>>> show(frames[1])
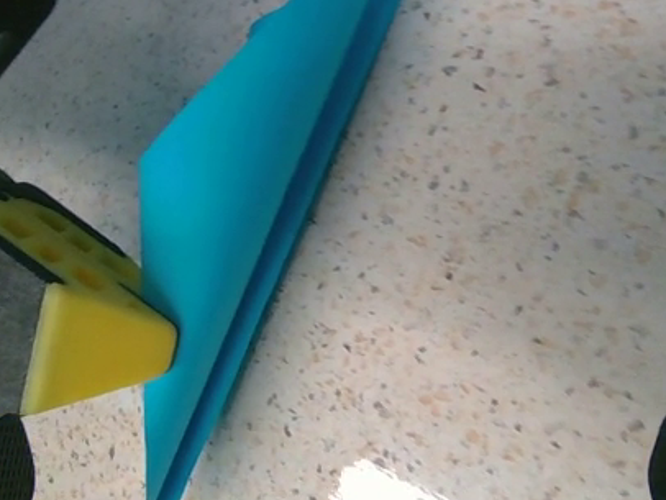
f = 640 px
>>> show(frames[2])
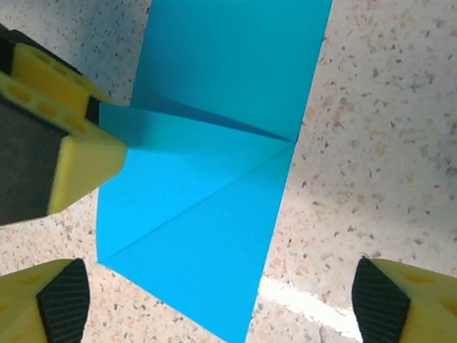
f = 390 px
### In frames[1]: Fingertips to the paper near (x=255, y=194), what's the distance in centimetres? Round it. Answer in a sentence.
The Euclidean distance from the gripper fingertips to the paper near (x=255, y=194) is 9cm.

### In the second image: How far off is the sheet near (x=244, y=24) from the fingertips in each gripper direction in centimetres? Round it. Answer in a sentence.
Relative to the jaws and in their own frame, the sheet near (x=244, y=24) is 1cm right, 4cm up and 12cm forward.

